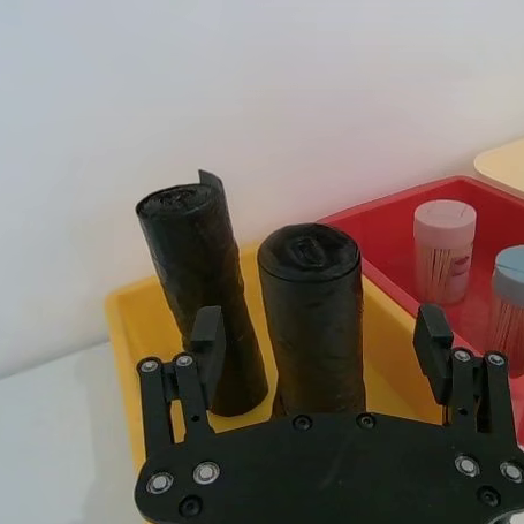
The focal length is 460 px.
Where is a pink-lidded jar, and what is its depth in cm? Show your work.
Location: (443, 221)
Edges: (445, 200), (445, 304)
Apparent span = 304 - 200 = 104 px
Physical span ≈ 9.4 cm
Distance = focal length * physical span / apparent span = 460 * 9.4 / 104 = 41.6 cm
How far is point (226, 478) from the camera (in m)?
0.105
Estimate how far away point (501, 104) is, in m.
0.520
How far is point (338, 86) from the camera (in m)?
0.420
